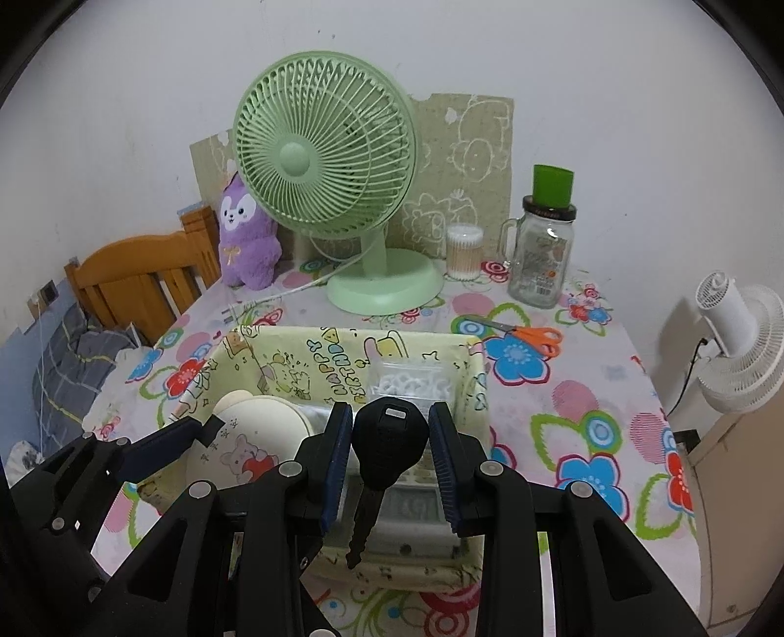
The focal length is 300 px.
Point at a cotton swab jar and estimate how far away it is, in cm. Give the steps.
Location: (464, 237)
Opposite edges: (446, 251), (483, 252)
Span in the image = sqrt((483 - 446)**2 + (252 - 251)**2) = 37 px
Real span ~ 5.4 cm
Distance from the camera = focal length * real span / span in the image = 300 * 5.4 / 37 = 43.8 cm
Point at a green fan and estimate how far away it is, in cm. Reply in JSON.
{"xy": [325, 131], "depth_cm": 21.7}
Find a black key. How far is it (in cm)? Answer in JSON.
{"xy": [390, 434], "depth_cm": 11.8}
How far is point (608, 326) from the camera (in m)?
0.34
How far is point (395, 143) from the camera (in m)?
0.23
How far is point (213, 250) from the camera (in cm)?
52.8
